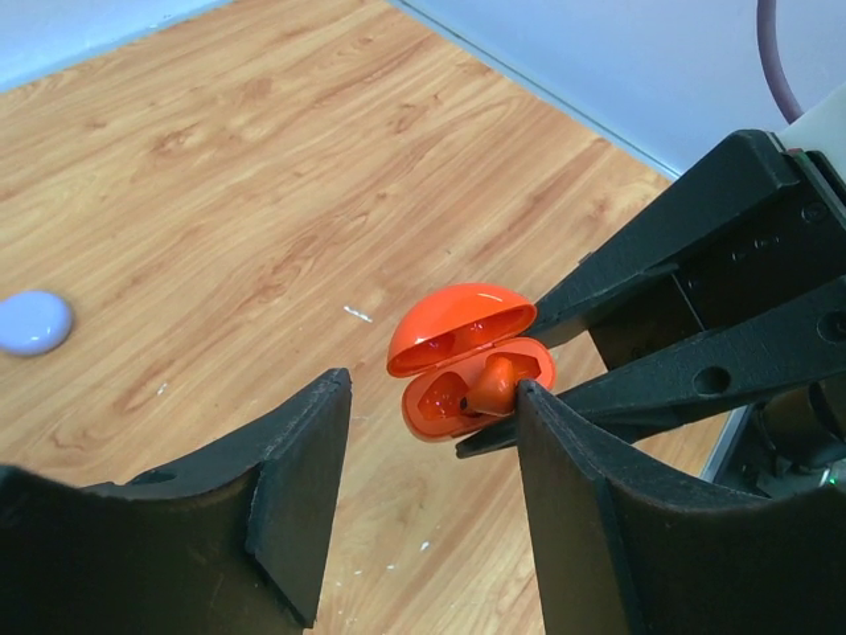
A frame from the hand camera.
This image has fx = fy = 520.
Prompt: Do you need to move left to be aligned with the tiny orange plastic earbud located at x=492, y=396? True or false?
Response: false

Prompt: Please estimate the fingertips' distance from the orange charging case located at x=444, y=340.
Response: About 14 millimeters straight-line.

